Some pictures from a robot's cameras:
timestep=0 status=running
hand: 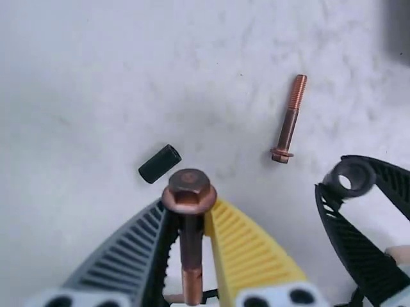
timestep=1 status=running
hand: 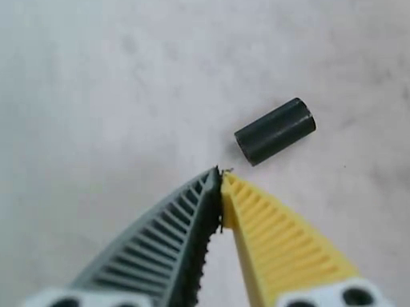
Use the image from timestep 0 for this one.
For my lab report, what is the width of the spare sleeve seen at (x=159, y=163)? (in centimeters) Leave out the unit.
1.7

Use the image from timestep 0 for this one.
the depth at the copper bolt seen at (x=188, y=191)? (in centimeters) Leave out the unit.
11.6

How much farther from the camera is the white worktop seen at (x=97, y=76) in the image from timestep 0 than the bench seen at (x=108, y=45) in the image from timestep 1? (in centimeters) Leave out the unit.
4.3

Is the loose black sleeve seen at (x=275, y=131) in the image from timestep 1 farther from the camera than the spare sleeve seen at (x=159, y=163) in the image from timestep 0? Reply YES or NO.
NO

